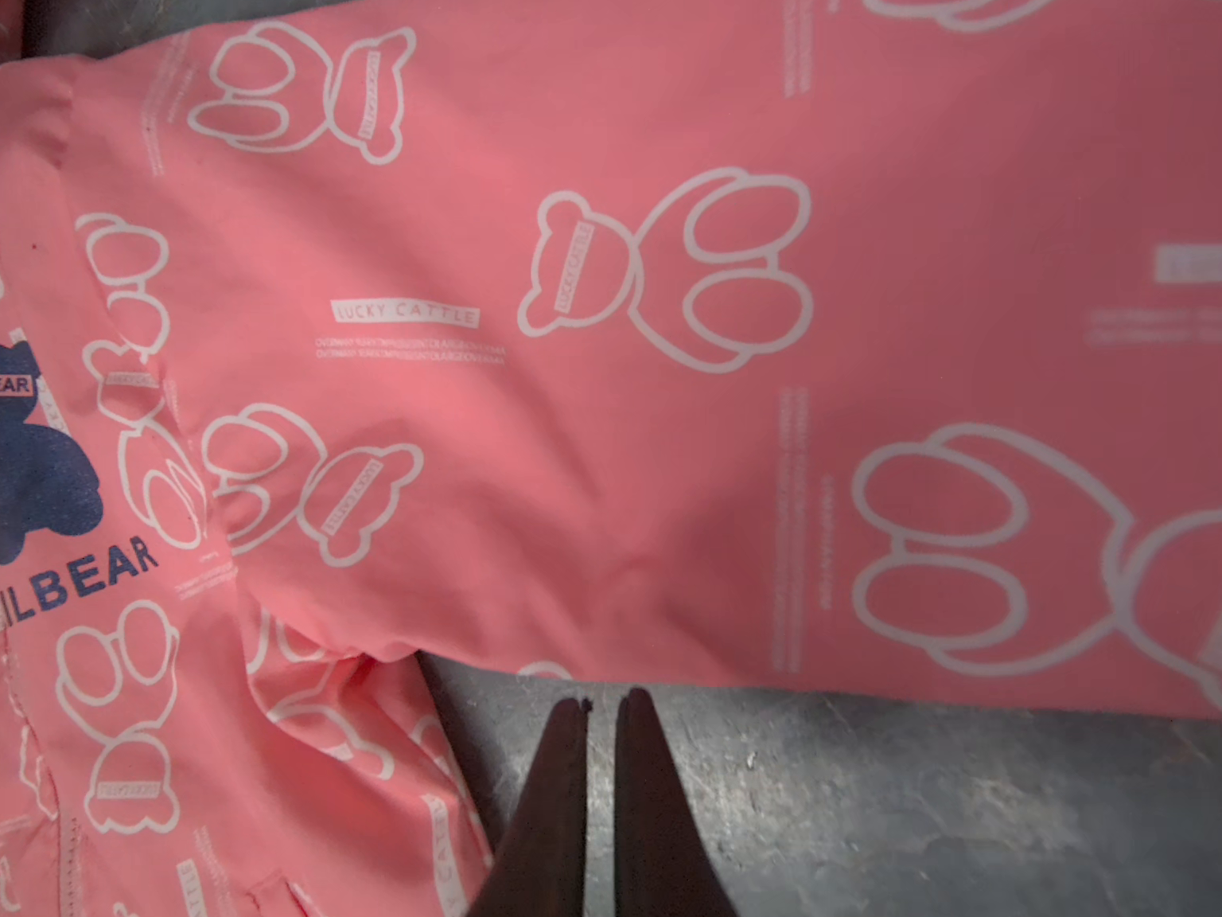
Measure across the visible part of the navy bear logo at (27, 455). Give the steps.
Real size ≈ 6.0 cm
Edge pixels: (1, 345), (45, 529)
Size in the image = √((45 − 1)² + (529 − 345)²) = 189 px
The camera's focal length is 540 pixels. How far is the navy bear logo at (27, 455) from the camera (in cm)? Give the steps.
Depth = focal length × real size / size in the image = 540 × 6.0 / 189 = 17.1 cm
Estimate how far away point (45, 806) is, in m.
0.22
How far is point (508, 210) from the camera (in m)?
0.14
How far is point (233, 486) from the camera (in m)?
0.15
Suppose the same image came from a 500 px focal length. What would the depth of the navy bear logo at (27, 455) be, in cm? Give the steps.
Depth = focal length × real size / size in the image = 500 × 6.0 / 189 = 15.9 cm
